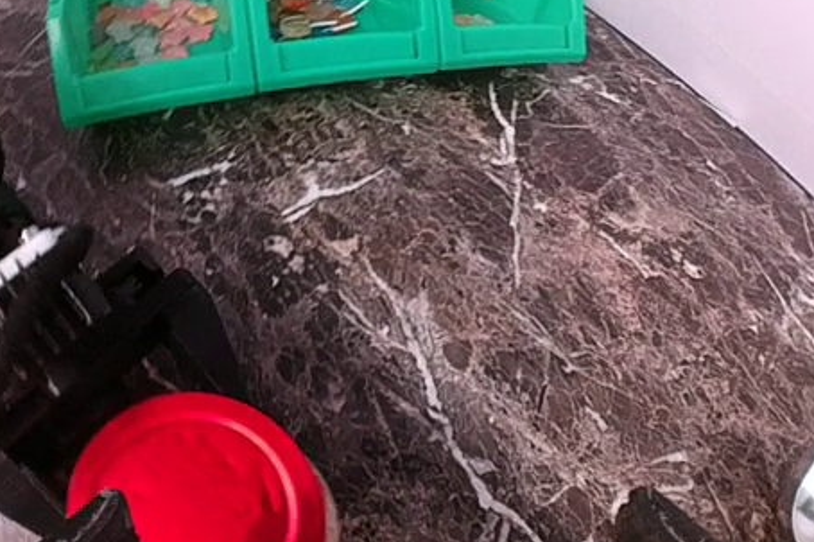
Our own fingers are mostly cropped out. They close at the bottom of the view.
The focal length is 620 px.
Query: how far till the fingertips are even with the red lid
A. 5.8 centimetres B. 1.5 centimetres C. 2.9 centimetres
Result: C
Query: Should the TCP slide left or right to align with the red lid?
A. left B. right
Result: A
